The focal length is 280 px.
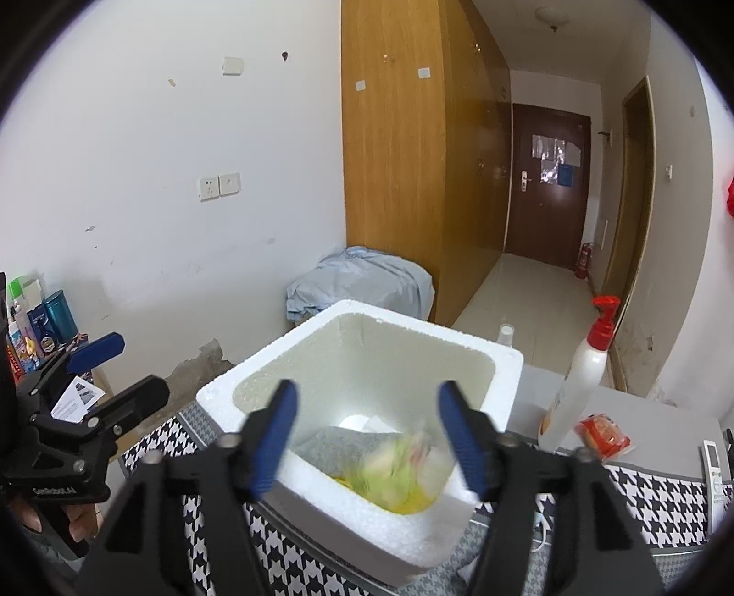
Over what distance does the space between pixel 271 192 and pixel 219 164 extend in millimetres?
292

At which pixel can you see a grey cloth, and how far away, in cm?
(340, 444), 25.0 cm

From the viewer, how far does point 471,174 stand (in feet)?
4.898

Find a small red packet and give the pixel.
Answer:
(603, 435)

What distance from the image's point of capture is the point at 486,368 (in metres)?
0.198

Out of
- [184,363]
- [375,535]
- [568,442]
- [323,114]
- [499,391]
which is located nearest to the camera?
[375,535]

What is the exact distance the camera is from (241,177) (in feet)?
3.153

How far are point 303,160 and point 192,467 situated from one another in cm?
138.5

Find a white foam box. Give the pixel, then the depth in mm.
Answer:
[459, 362], 216 mm

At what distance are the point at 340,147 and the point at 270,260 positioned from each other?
74.0cm

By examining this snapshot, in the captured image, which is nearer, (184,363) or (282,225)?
(184,363)

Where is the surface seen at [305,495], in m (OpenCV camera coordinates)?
(-0.028, 0.085, 0.108)

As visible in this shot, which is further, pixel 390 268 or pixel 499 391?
pixel 390 268

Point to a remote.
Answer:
[714, 467]

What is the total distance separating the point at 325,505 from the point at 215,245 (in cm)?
109.8

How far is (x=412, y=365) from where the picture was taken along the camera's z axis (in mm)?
247

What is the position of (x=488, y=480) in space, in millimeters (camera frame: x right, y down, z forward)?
(34, 47, 63)

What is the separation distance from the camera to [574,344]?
1613 mm

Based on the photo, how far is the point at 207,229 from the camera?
0.918 meters

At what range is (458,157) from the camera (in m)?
1.234

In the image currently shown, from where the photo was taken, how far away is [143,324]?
78.2cm
